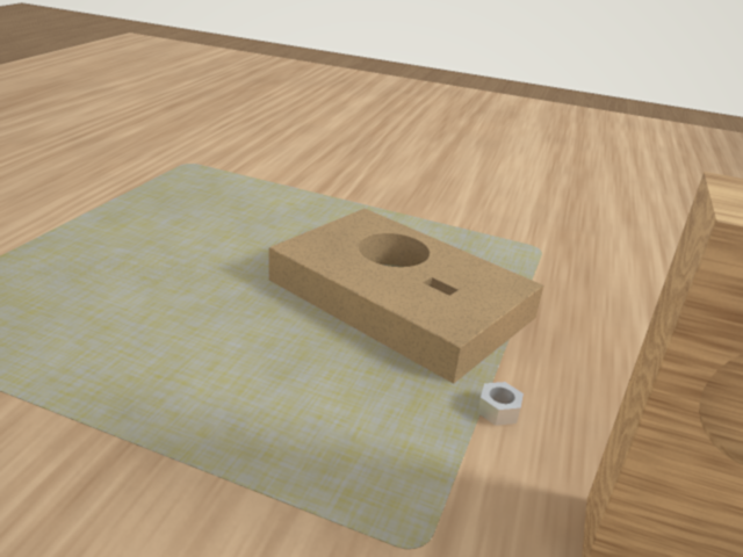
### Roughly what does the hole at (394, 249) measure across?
4.5 centimetres

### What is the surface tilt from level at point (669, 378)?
90°

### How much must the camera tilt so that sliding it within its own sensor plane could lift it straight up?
30°

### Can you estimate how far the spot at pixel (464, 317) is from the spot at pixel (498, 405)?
5.7 centimetres

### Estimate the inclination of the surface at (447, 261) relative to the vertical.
90°

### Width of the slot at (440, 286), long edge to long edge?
1.0 centimetres

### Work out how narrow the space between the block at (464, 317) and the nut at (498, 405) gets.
1.7 centimetres

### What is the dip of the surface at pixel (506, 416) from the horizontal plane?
90°

